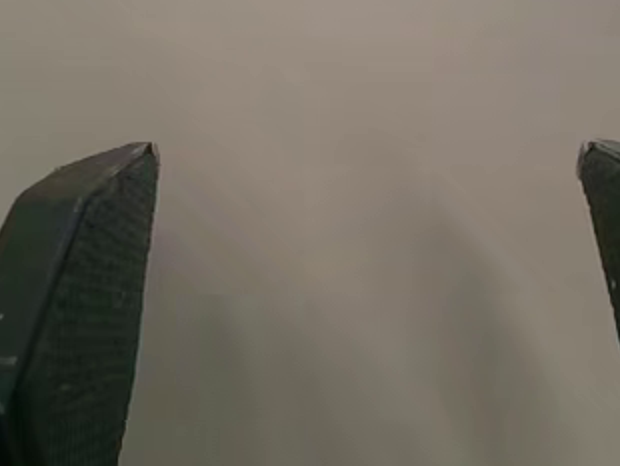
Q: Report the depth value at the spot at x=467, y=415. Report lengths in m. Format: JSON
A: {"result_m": 0.121}
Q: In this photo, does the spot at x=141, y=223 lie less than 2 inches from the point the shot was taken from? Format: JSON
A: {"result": false}
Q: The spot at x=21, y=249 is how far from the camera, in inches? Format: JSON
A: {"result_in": 2.7}
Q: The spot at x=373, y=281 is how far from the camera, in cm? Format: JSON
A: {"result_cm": 13.1}
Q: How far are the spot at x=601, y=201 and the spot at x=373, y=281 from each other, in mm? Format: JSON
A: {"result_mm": 44}
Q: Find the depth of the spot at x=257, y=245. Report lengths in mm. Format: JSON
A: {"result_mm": 132}
